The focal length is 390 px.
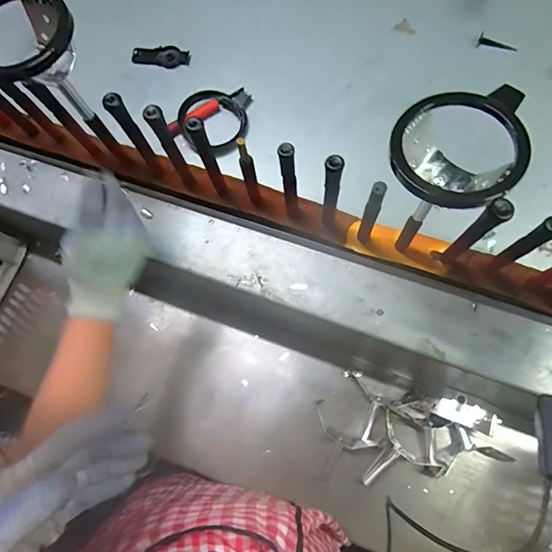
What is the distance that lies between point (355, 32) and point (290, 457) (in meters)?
0.683

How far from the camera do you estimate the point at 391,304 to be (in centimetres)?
50.4

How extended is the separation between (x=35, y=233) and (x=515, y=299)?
81.1 cm

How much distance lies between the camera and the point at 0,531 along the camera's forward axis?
217mm

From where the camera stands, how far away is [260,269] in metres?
0.527

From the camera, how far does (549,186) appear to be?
0.538 metres

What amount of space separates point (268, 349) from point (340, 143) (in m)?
0.361

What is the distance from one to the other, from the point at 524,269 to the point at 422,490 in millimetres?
367

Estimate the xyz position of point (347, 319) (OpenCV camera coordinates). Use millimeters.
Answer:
(92, 57, 501)

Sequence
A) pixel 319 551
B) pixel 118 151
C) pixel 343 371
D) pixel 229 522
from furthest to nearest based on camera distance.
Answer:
pixel 343 371 → pixel 118 151 → pixel 319 551 → pixel 229 522

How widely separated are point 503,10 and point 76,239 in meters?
0.724

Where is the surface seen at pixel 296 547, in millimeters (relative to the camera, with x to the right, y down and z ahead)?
(20, 258, 368)

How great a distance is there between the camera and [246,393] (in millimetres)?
660

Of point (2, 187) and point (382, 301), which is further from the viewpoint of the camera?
point (2, 187)

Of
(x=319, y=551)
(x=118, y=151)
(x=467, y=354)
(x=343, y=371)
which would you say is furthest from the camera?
(x=343, y=371)

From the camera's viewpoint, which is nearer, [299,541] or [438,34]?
[299,541]

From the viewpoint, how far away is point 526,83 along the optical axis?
0.583 meters

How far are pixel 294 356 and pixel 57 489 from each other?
464mm

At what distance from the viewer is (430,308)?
501 millimetres

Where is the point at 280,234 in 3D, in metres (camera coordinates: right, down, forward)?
(0.006, -0.057, 0.534)

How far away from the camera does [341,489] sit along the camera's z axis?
604mm

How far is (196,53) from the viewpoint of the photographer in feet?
2.077

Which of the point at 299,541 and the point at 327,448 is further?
the point at 327,448
